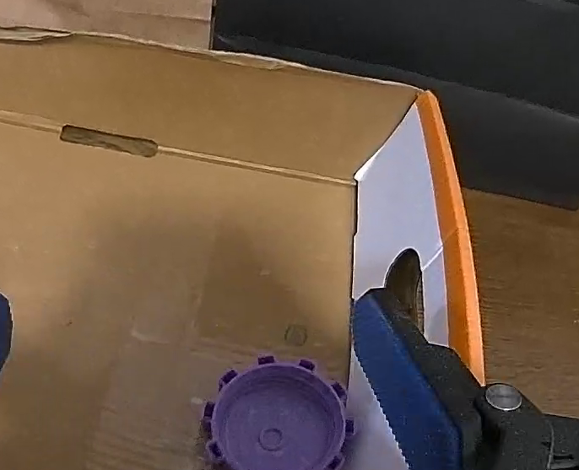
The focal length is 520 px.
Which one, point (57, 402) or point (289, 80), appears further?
point (289, 80)

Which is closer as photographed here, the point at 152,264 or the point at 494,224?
the point at 152,264

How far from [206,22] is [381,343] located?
0.798 ft

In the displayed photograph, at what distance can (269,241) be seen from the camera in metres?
0.253

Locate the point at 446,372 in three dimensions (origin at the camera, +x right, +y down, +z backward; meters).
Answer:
(0.029, 0.025, -0.089)

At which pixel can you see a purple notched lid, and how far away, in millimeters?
(278, 431), 184 millimeters

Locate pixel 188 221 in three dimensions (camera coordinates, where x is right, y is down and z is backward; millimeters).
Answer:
(-49, -6, -252)

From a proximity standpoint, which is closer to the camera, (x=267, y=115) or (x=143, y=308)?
(x=143, y=308)

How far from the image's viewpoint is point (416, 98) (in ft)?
0.781

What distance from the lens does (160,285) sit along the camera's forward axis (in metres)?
0.226

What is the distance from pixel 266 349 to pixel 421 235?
0.257ft

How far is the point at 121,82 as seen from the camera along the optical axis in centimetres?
24.8

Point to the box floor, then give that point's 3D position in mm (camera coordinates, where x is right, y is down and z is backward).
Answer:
[107,296], at (-78, 28, -216)

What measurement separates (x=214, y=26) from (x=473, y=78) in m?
0.142

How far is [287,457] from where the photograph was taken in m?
0.175

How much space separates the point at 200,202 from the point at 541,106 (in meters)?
0.197

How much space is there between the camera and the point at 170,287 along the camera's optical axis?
22.6 cm

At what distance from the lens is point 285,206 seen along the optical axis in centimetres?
26.9

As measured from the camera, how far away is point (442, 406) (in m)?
0.081
